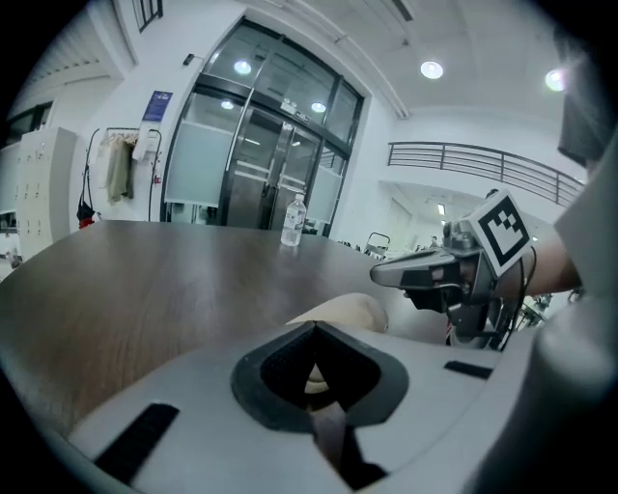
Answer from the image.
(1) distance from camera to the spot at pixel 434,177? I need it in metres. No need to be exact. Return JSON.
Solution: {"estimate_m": 2.66}
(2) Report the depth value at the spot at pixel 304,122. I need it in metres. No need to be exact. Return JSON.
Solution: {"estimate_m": 2.27}
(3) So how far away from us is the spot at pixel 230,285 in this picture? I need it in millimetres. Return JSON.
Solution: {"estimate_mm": 233}
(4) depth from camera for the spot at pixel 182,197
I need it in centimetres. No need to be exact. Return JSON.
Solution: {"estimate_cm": 178}
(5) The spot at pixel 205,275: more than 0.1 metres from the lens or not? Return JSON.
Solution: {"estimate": true}
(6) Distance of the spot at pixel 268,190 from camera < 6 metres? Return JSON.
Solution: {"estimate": true}
